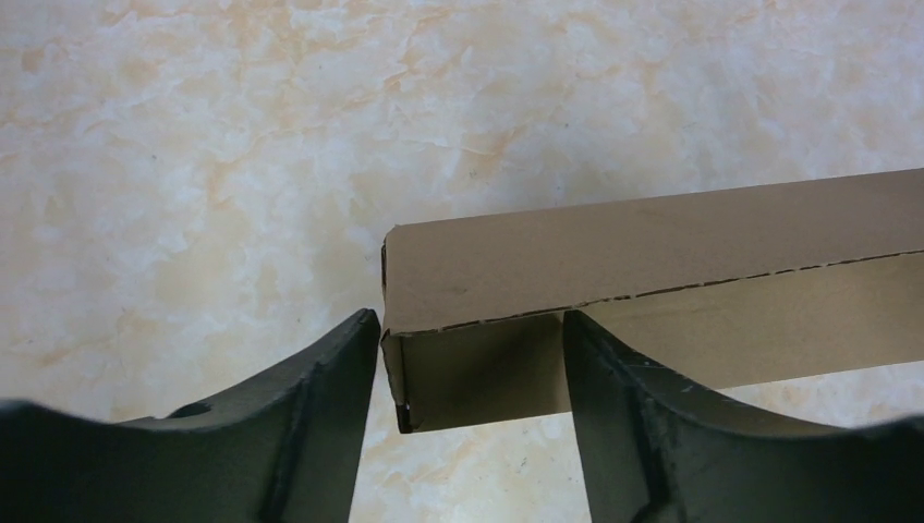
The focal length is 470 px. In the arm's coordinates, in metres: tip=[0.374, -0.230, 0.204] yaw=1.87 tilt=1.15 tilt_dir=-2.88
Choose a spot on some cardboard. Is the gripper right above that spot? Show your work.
Cardboard: at (714, 267)
Going straight down, the gripper lands at: (469, 322)
Error right in the picture ≈ 0.063 m
Error up in the picture ≈ 0.011 m
Picture right, in the arm's axes = (cos(yaw), sin(yaw)) = (cos(1.87), sin(1.87)) = (-0.295, 0.956)
Picture up, in the arm's axes = (-sin(yaw), cos(yaw)) = (-0.956, -0.295)
Move = error right × picture right + error up × picture up = 0.063 × (-0.295, 0.956) + 0.011 × (-0.956, -0.295) = (-0.029, 0.057) m
Target = tip + move = (0.374, -0.230) + (-0.029, 0.057) = (0.345, -0.173) m
Distance to move = √((-0.029)² + 0.057²) = 0.064 m
Lined up (within 0.02 m)? 0.064 ≥ 0.02, so no
